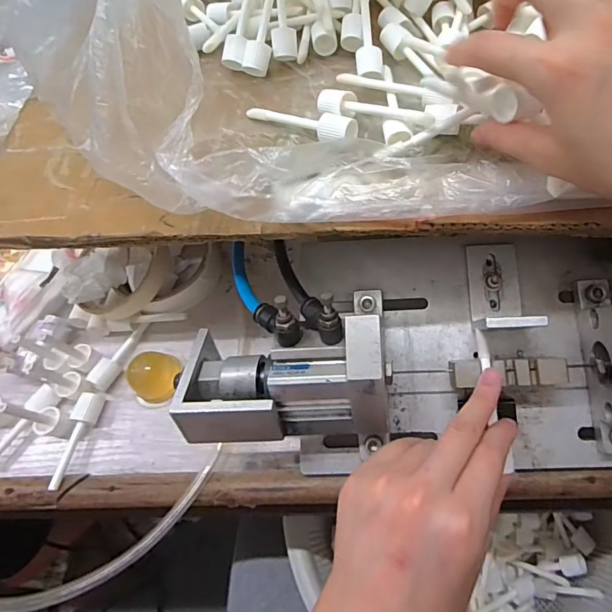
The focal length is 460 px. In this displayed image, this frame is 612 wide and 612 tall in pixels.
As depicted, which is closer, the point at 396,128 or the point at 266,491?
the point at 396,128

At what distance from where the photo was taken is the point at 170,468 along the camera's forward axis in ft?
1.249

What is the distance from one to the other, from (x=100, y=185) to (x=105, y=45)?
11.9cm

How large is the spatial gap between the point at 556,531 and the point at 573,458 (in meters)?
0.282

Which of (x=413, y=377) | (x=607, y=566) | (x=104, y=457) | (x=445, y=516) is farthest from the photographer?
(x=607, y=566)

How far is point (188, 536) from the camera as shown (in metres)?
1.068

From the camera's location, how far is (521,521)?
514 mm

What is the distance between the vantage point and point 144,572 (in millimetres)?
1064

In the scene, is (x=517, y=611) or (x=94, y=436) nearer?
(x=94, y=436)

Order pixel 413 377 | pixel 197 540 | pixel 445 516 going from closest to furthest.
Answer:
pixel 445 516, pixel 413 377, pixel 197 540

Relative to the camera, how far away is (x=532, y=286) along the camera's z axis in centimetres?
30.9

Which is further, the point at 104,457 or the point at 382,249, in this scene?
the point at 104,457

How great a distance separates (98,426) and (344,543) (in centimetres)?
23.7

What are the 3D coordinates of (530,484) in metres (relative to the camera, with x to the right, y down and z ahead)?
(0.151, 0.115, 0.309)

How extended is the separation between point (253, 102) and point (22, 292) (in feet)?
0.823

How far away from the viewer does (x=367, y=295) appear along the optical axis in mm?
318

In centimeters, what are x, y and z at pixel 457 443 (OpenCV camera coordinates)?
(8.1, 6.8, 24.3)

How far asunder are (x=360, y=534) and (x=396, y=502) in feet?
0.085

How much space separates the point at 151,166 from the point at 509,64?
0.190 m

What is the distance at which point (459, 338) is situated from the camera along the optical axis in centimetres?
31.9

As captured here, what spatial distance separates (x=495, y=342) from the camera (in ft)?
1.033

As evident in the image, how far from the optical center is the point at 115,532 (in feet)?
3.382

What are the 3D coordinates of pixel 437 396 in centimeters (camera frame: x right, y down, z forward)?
(9.4, 5.9, 32.0)
